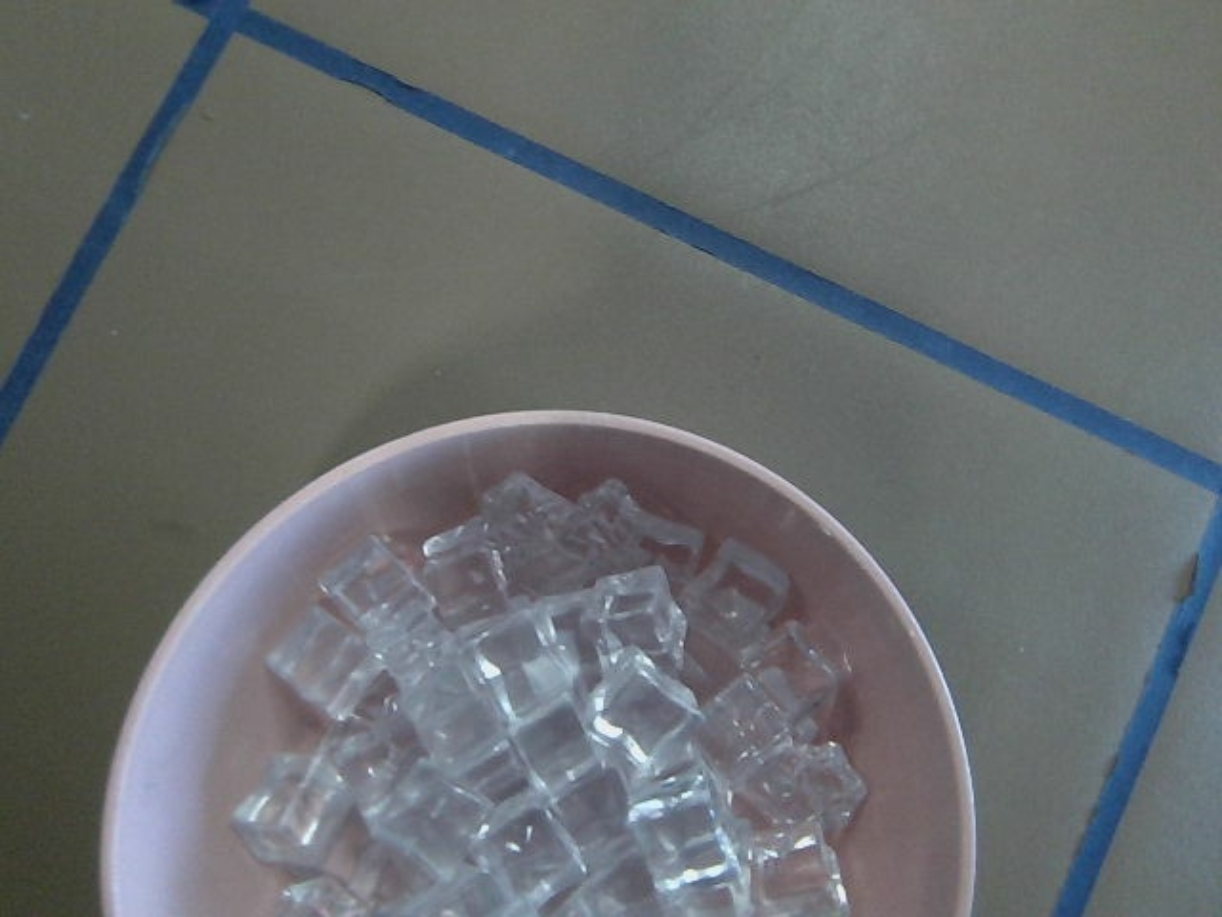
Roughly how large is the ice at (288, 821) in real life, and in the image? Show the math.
Physical size: about 3.2 cm
Endpoints: (261, 859), (331, 766)
Apparent size = sqrt((331 - 261)^2 + (859 - 766)^2) = 116 px
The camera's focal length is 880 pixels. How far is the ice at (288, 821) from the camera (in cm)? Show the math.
Depth = focal length * physical size / apparent size = 880 * 3.2 / 116 = 24.3 cm
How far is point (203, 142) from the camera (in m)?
0.31
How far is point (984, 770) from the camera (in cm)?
30.9
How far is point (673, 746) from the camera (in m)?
0.25
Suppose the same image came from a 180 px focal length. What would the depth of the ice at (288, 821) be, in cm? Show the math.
Depth = focal length * physical size / apparent size = 180 * 3.2 / 116 = 5.0 cm
